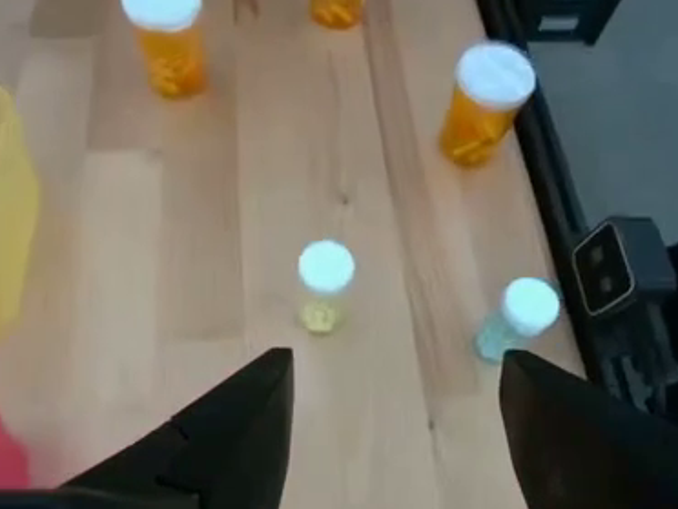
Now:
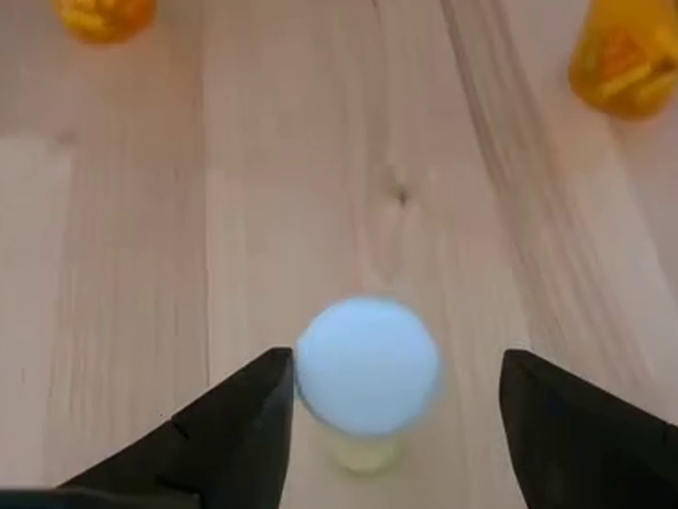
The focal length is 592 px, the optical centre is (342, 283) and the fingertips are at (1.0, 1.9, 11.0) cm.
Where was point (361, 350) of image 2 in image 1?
[324, 261]
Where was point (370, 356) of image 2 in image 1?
[328, 263]
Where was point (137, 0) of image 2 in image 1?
[196, 77]
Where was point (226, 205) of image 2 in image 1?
[250, 201]
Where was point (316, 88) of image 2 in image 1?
[300, 137]
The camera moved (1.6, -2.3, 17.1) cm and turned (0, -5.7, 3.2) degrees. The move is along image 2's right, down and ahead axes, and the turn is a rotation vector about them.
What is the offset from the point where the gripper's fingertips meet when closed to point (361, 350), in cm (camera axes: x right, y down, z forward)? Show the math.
In image 1: (324, 261)
Lens distortion: small
Corrected for the turn = (324, 261) rotated by (0, 5.7, -3.2) degrees = (382, 260)
Disparity in y = 260 - 350 = -90 px
Pixels from centre = 260 - 283 = -23 px
Depth = (focal length * move down - pixels from centre * move ahead) / disparity = (592 * (-2.3) - (-23) * 17.1) / (-90) = (-1361.6 - (-393.3)) / (-90) = -968.3 / (-90) = 10.8 cm
Right of the camera = (x - centre x) * depth / focal length = (361 - 342) * 10.8 / 592 = 0.3 cm
Down from the camera = (y - centre y) * depth / focal length = (350 - 283) * 10.8 / 592 = 1.2 cm
Offset = (right, down, depth) - fingertips = (0.3, 1.2, 10.8) - (1.0, 1.9, 11.0) = (-0.7, -0.7, -0.2) cm
If I closed now, would that point be between the fingertips? yes
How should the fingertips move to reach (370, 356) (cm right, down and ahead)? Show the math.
In image 1: (328, 263)
Lens distortion: small
Corrected for the turn = (328, 263) rotated by (0, 5.7, -3.2) degrees = (386, 262)
Disparity in y = 262 - 356 = -94 px
Pixels from centre = 262 - 283 = -21 px
Depth = (focal length * move down - pixels from centre * move ahead) / disparity = (592 * (-2.3) - (-21) * 17.1) / (-94) = (-1361.6 - (-359.1)) / (-94) = -1002.5 / (-94) = 10.7 cm
Right of the camera = (x - centre x) * depth / focal length = (370 - 342) * 10.7 / 592 = 0.5 cm
Down from the camera = (y - centre y) * depth / focal length = (356 - 283) * 10.7 / 592 = 1.3 cm
Offset = (right, down, depth) - fingertips = (0.5, 1.3, 10.7) - (1.0, 1.9, 11.0) = (-0.5, -0.6, -0.3) cm
If I closed now, would that point be between the fingertips? yes
